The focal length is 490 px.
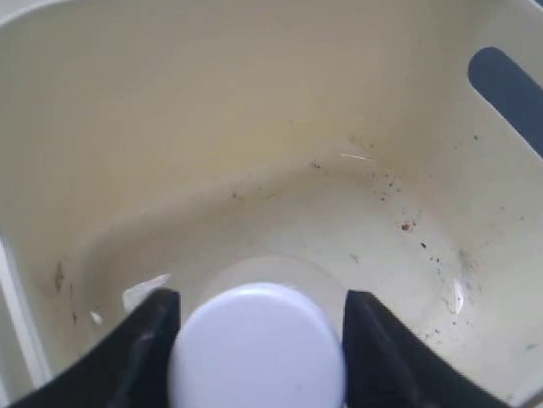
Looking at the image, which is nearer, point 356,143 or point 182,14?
point 182,14

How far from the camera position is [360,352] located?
8.9cm

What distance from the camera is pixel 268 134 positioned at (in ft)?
0.958

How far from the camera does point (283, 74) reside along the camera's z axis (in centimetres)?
25.7

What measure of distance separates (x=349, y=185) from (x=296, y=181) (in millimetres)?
36

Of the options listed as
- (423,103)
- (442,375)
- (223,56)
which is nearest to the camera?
(442,375)

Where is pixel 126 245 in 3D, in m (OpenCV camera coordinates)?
(-0.081, 0.023, 0.273)

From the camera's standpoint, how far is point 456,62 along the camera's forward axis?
0.865 feet

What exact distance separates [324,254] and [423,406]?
8.71 inches

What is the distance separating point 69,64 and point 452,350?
0.235m

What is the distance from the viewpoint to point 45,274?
0.781 feet

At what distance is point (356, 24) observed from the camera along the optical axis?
25.2cm

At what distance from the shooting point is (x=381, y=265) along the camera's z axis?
29.5 centimetres

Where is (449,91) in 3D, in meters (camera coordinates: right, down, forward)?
(0.099, -0.063, 0.276)

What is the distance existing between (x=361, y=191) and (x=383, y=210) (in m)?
0.019

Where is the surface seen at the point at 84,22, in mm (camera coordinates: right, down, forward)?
(-70, -68, 182)

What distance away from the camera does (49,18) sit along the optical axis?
0.568ft

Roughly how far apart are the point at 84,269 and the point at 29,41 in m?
0.130

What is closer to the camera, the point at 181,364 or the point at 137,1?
the point at 181,364

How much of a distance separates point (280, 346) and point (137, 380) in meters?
0.028

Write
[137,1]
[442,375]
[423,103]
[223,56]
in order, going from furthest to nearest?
[423,103]
[223,56]
[137,1]
[442,375]

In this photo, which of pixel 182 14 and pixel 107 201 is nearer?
pixel 182 14

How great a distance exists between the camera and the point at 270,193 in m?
0.309
